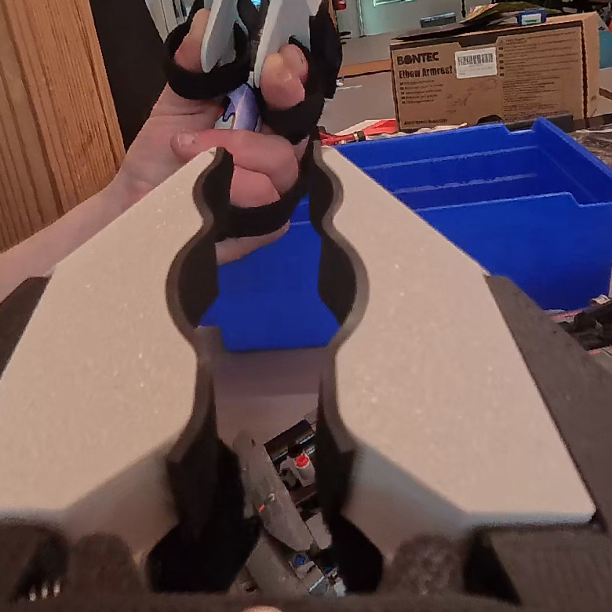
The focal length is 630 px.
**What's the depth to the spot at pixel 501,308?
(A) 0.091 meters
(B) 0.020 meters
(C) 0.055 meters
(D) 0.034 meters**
A

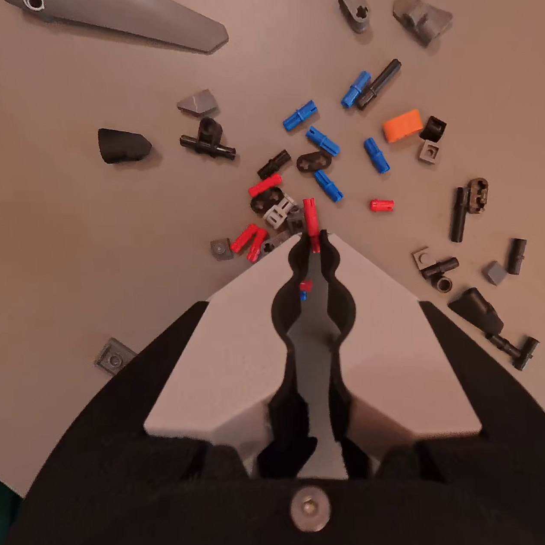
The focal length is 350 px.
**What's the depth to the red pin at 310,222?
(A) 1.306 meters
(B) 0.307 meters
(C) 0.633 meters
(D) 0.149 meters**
D

